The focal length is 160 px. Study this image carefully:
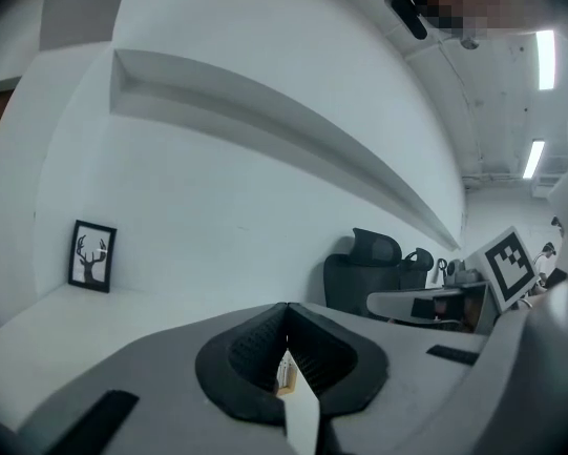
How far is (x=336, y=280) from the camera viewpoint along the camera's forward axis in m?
0.649

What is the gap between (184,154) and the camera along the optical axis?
43.7 centimetres

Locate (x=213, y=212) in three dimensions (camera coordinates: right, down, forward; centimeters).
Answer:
(-23.3, -4.8, 49.8)

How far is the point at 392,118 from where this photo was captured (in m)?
0.664

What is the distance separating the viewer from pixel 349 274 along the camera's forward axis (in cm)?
67.5

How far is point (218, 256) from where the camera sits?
0.516m

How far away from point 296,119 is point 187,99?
0.397 meters

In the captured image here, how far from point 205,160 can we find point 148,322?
1.951 feet

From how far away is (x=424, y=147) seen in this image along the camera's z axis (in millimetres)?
901

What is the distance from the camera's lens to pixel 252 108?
493mm

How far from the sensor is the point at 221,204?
0.506m

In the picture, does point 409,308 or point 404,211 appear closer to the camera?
point 409,308

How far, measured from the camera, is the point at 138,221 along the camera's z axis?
39.2 cm

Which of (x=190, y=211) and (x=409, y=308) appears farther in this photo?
(x=190, y=211)

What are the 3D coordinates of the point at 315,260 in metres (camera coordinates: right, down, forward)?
(0.141, 0.147, 0.697)

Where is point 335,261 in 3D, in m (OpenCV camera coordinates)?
(0.224, 0.147, 0.665)

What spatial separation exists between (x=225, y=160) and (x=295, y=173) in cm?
27.4

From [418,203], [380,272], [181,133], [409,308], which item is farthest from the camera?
[418,203]

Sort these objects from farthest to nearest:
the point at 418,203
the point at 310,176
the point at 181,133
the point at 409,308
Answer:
the point at 418,203 → the point at 310,176 → the point at 181,133 → the point at 409,308

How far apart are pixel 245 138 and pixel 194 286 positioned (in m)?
0.548

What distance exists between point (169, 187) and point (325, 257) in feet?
2.248

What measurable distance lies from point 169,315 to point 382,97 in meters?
1.382
